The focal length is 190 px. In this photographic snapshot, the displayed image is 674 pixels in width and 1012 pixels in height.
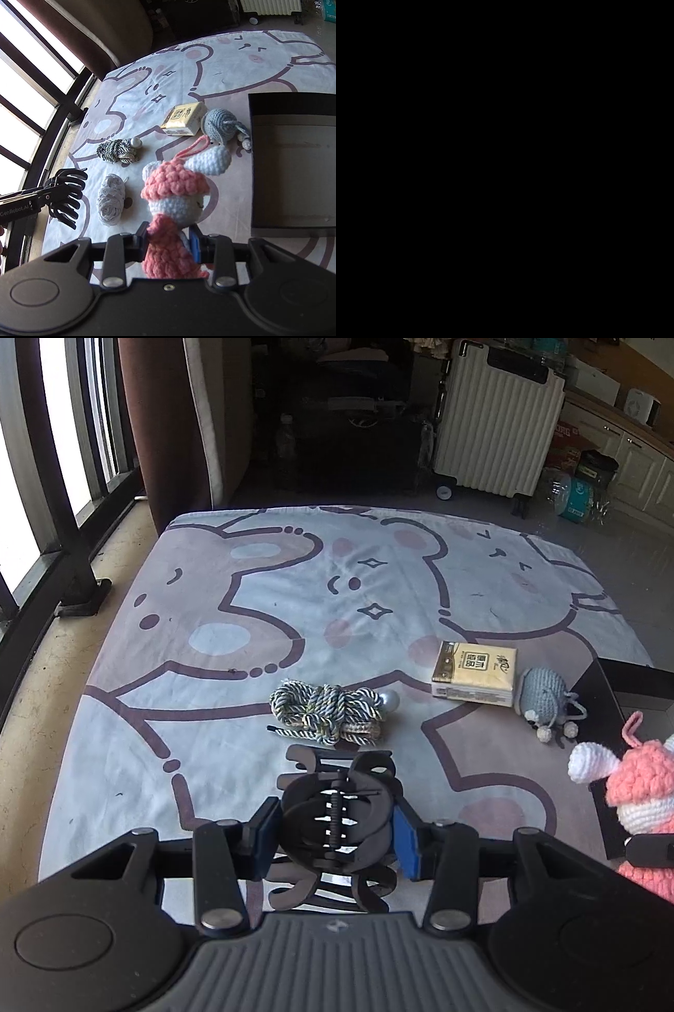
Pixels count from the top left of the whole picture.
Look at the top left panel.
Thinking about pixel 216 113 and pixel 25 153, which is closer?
pixel 216 113

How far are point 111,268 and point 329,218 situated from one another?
0.810 feet

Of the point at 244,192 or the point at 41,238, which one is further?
the point at 41,238

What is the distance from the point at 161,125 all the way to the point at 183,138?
0.05 metres

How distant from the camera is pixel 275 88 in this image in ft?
0.96

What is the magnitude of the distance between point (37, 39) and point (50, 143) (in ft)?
1.42

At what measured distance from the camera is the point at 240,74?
346 millimetres

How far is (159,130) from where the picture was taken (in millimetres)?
359

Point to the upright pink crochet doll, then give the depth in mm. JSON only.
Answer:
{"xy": [174, 204], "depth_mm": 119}

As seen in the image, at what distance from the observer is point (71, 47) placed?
20.38 inches

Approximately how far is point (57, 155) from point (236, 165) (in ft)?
2.08

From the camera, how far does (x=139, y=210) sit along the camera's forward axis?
295 millimetres

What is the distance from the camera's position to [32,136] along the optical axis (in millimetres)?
522

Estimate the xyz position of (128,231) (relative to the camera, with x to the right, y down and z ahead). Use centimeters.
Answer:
(-6.2, 9.9, 28.6)

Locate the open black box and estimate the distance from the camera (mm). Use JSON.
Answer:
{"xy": [306, 165], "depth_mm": 212}

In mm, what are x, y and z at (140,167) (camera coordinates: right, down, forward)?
(-48, -1, 336)

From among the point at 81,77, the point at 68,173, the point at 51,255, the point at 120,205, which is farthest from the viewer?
the point at 81,77

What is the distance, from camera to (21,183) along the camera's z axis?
463 mm

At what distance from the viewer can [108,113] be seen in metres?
0.48
